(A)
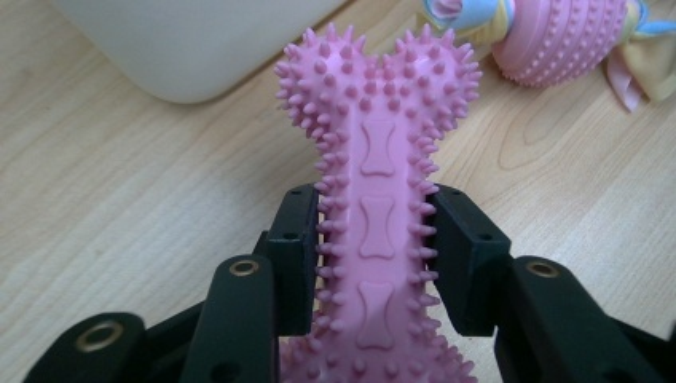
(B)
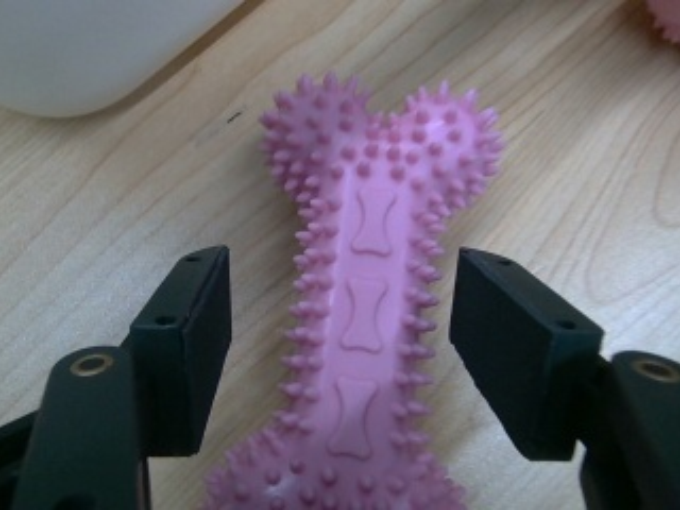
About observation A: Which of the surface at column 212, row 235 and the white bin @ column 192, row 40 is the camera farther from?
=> The surface at column 212, row 235
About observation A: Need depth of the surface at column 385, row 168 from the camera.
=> Approx. 81 mm
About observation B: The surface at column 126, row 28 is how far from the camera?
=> Approx. 109 mm
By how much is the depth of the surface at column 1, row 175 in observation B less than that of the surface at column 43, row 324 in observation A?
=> 28 mm
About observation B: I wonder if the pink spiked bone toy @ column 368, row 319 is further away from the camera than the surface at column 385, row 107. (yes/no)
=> No
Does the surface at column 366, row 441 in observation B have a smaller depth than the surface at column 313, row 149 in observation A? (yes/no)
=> Yes
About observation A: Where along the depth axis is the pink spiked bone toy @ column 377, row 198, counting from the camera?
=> Approx. 80 mm
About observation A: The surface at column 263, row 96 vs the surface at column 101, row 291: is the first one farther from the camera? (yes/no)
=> Yes
